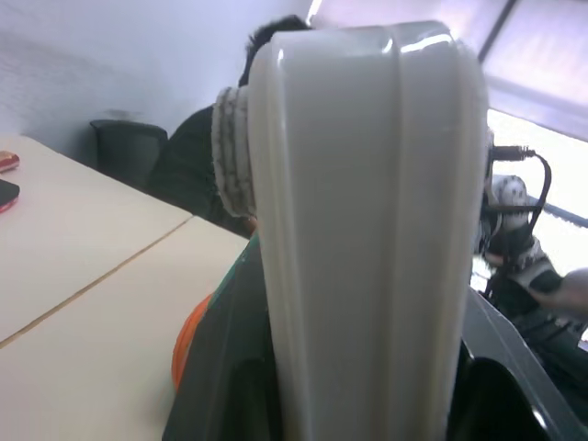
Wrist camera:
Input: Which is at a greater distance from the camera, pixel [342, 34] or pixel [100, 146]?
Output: pixel [100, 146]
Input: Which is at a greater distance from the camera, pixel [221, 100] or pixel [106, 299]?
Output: pixel [106, 299]
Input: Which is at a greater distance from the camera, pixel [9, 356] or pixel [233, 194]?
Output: pixel [9, 356]
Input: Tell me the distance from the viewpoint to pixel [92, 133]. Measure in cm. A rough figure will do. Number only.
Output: 89
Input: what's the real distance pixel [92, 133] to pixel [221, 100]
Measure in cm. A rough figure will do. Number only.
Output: 97
